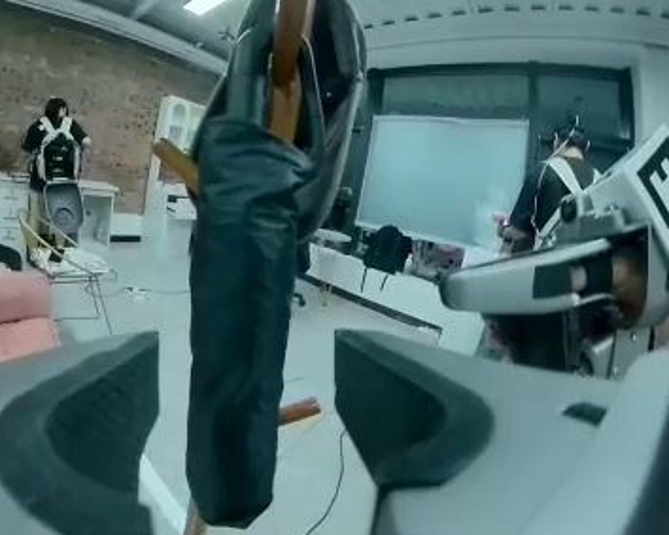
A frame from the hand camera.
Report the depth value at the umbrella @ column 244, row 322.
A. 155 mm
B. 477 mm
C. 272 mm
A
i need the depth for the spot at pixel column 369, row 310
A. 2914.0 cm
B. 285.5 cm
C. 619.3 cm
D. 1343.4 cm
B
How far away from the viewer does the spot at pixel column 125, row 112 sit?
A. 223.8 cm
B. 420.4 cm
A
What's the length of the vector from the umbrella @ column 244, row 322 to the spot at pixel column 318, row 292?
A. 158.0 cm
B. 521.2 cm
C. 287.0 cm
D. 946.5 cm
C
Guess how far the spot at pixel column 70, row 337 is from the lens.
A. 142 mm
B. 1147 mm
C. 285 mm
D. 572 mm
B
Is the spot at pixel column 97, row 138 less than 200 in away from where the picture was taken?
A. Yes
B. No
A
